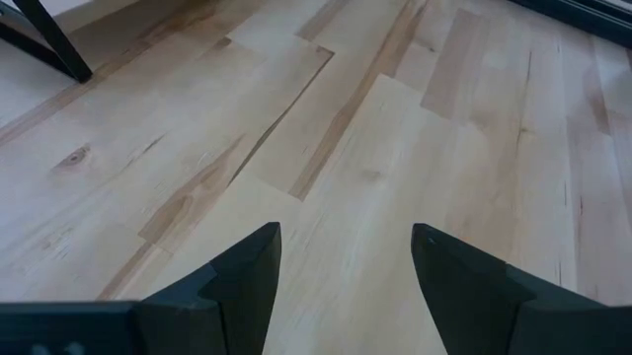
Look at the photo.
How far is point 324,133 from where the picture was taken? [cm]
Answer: 23.3 cm.
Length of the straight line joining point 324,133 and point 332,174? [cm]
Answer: 3.6 cm.
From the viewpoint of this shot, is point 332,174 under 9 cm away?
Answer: Nope.
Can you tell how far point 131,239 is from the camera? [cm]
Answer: 16.6 cm.
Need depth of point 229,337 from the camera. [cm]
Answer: 6.2 cm.
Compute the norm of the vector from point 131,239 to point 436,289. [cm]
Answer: 15.2 cm.
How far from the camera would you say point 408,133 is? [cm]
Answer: 24.9 cm.
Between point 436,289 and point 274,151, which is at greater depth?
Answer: Point 274,151.
